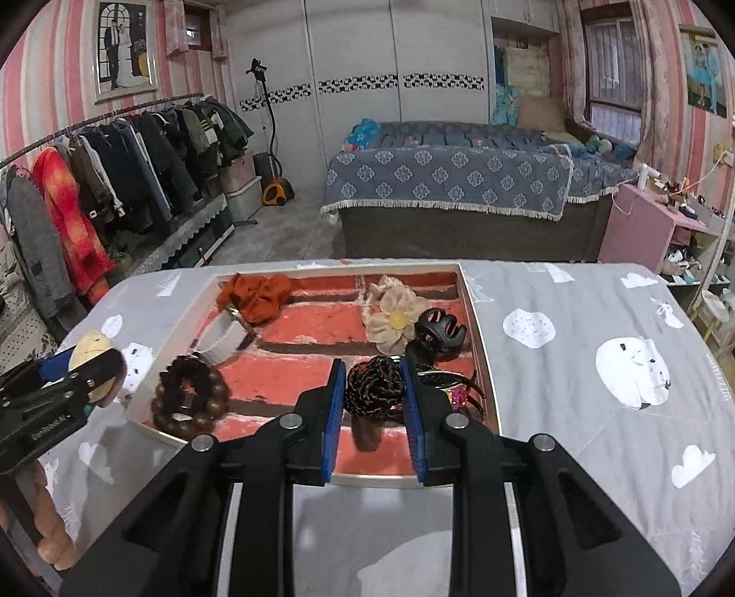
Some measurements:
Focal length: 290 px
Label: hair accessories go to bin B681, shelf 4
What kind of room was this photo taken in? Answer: Bedroom
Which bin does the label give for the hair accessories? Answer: Bin B681
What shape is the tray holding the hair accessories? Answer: The tray is rectangular.
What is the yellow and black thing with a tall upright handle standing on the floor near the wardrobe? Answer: It looks like a vacuum cleaner.
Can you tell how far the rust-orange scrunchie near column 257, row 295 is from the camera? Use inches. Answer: The depth is 13.0 inches.
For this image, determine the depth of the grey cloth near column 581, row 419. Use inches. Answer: Approximately 7.1 inches.
